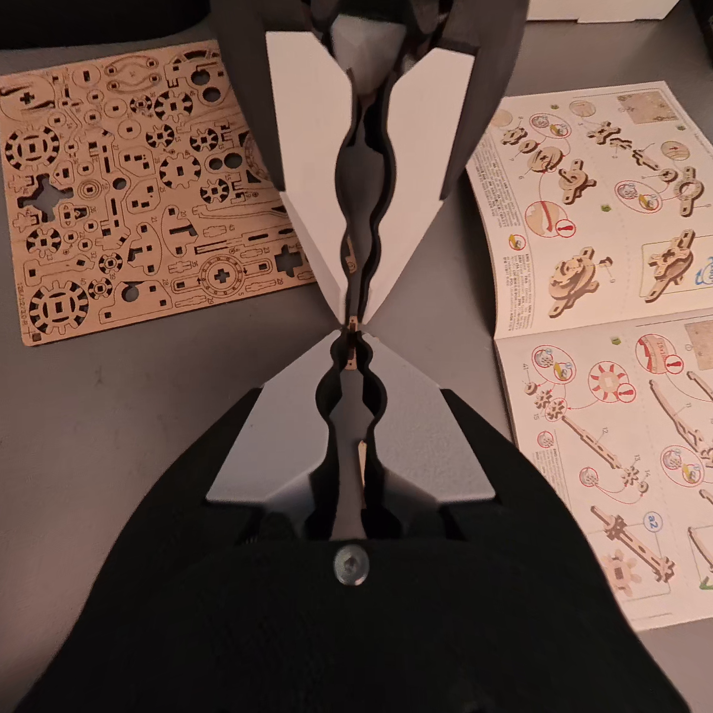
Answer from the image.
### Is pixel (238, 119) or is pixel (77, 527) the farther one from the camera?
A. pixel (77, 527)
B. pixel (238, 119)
B

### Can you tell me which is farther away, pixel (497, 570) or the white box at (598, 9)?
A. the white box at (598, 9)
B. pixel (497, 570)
A

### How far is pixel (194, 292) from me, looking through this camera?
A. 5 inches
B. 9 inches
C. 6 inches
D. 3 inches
C

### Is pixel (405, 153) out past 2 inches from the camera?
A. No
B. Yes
B

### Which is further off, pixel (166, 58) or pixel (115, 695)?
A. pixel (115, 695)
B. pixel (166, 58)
B

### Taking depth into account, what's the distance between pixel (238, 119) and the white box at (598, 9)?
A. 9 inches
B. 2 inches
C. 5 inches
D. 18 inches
A

